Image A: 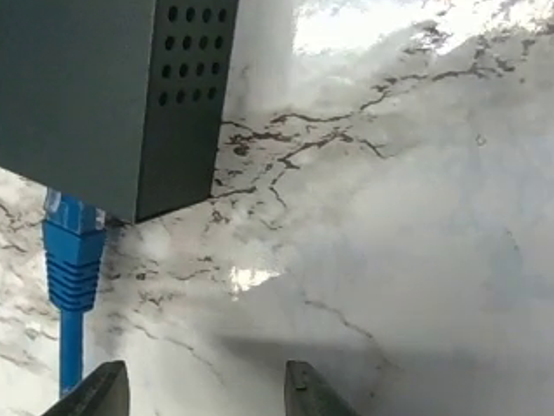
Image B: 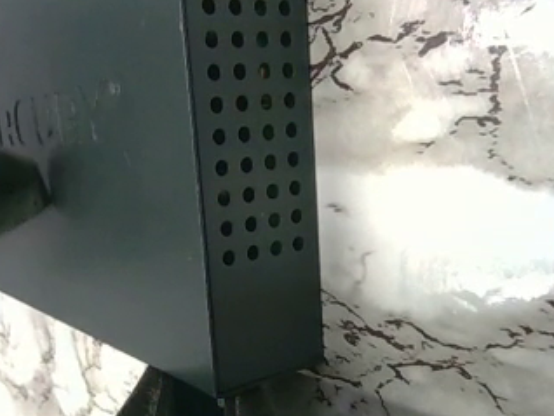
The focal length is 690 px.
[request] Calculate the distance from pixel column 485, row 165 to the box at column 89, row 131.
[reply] 7.7 centimetres.
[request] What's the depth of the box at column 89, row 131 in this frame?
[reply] 13.6 centimetres.
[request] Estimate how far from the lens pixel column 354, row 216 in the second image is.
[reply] 11.9 centimetres.
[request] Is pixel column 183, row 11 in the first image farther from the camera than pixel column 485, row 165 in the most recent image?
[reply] Yes.
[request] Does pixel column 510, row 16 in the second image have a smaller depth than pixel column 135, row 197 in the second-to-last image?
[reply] Yes.
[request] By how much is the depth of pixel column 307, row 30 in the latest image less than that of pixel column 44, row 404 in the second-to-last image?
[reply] 7.9 centimetres.
